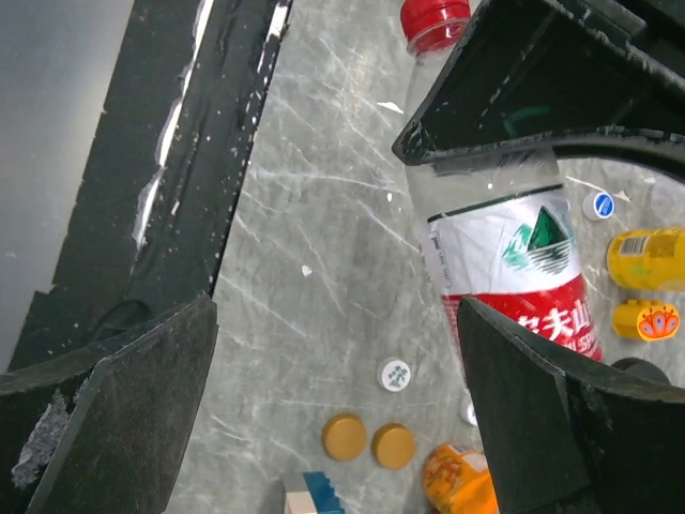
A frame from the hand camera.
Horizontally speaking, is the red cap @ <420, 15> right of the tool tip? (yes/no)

yes

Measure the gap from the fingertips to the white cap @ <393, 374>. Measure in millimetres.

roughly 259 millimetres

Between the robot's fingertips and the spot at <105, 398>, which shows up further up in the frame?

The robot's fingertips.

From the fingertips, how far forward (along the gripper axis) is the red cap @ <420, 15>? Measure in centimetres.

11.7 centimetres forward.

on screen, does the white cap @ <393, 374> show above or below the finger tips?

Below.

